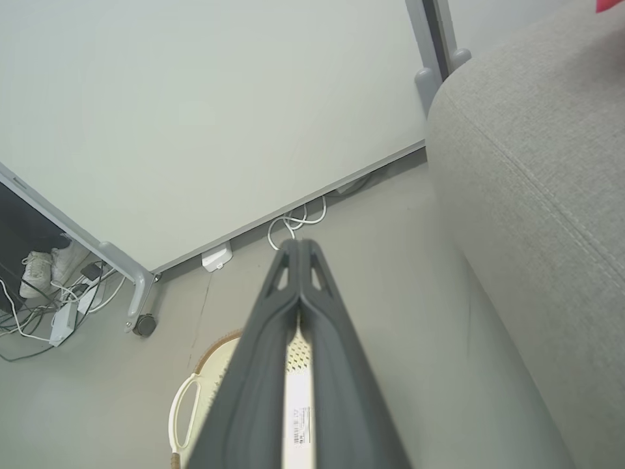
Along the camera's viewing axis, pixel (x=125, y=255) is 95 centimetres out.
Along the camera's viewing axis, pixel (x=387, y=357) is 57 centimetres out.
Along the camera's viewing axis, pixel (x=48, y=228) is 145 centimetres out.
